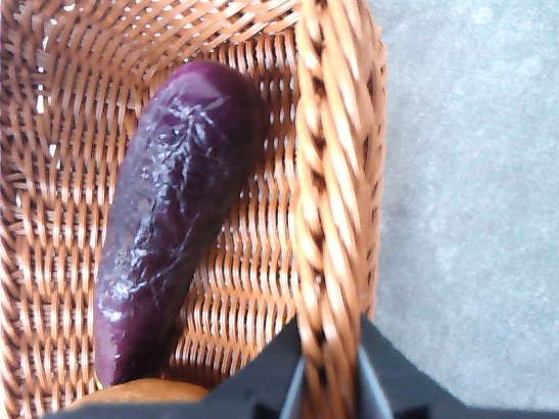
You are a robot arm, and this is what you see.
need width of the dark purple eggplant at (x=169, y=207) 1.7 inches
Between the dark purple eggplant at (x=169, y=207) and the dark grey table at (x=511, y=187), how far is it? 6.2 inches
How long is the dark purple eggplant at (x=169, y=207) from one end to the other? 5.8 inches
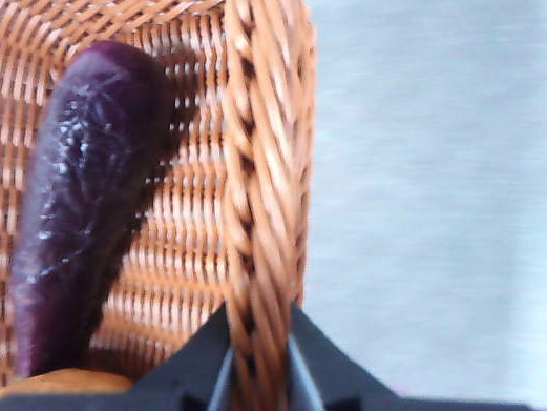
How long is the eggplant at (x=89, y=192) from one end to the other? 5.5 inches
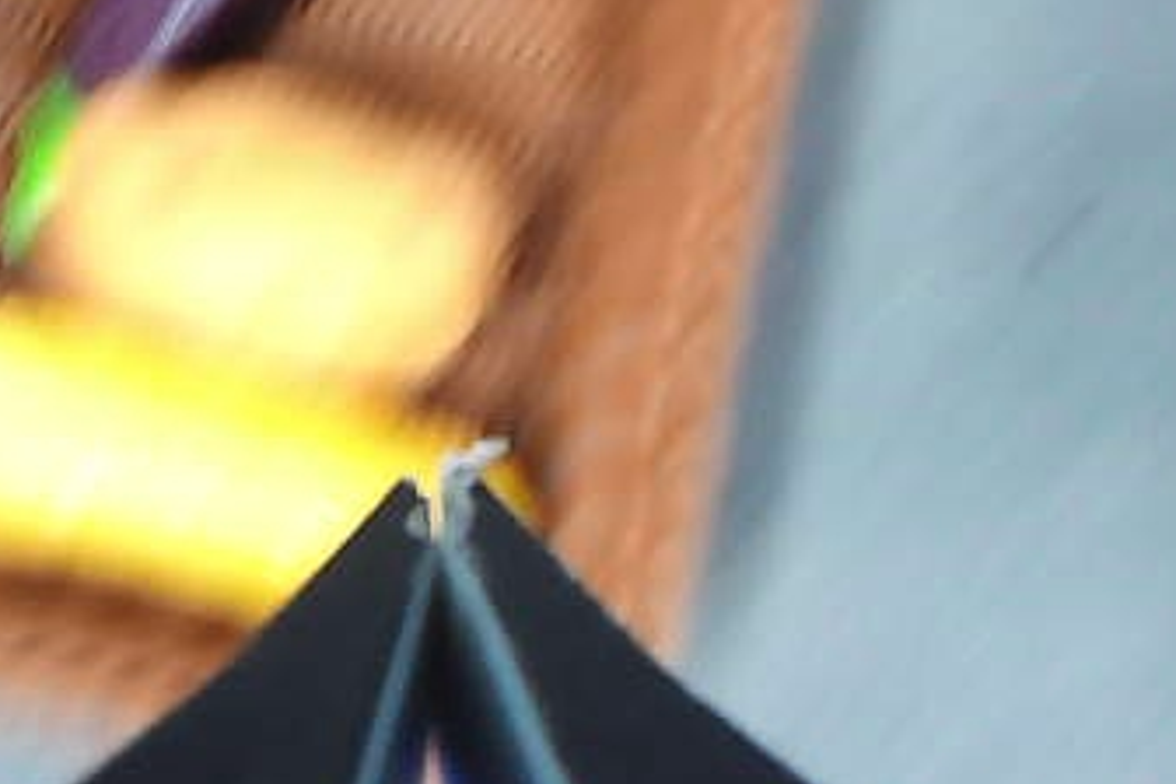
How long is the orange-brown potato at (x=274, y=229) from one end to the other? 3.5 inches
